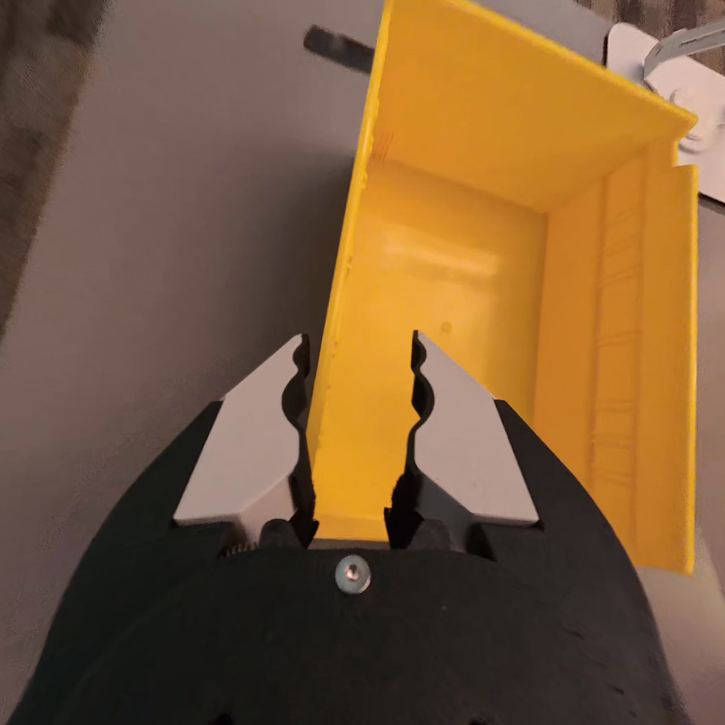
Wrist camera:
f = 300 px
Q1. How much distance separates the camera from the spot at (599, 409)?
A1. 208 mm

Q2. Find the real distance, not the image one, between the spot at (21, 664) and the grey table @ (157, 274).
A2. 236 mm

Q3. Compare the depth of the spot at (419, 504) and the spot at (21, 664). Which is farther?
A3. The spot at (21, 664)

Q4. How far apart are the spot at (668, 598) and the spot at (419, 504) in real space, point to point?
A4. 394 mm

